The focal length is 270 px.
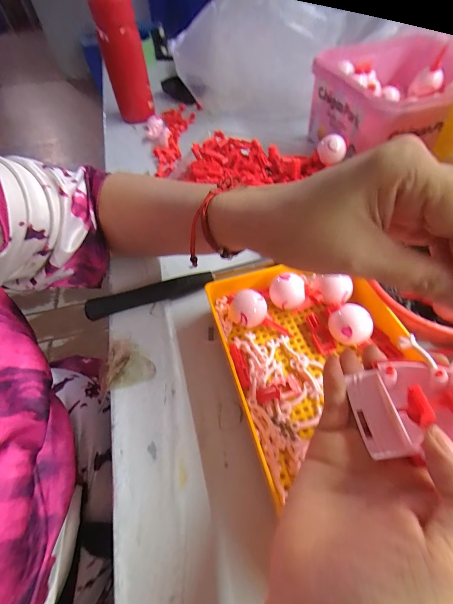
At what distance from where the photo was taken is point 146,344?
274mm

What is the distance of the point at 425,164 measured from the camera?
112 millimetres

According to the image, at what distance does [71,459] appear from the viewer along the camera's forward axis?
261mm

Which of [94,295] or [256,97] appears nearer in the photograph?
[256,97]

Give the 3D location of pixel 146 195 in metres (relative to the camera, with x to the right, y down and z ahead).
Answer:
(-0.074, -0.098, 0.249)

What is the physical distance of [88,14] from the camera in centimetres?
43.4

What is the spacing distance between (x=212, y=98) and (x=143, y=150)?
0.227 meters

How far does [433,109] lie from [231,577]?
1.641 feet

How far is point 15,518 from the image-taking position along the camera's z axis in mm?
186

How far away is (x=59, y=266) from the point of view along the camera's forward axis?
0.886 feet

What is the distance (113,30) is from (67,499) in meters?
0.670

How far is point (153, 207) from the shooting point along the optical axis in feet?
0.784

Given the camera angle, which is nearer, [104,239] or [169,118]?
[104,239]

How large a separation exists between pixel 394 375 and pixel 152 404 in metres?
0.187

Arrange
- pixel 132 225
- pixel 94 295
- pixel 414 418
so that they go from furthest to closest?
pixel 94 295 → pixel 132 225 → pixel 414 418

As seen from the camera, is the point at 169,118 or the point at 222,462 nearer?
the point at 222,462

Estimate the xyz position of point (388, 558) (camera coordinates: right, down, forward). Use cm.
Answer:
(6.0, 9.5, 10.5)

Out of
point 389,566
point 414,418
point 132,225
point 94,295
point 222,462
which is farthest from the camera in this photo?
point 94,295

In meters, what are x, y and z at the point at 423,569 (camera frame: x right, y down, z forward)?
(0.067, 0.091, 0.098)

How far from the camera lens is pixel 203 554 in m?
0.187

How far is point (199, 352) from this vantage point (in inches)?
10.50

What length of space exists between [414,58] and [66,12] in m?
0.583

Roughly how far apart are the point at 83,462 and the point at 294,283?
0.280 meters
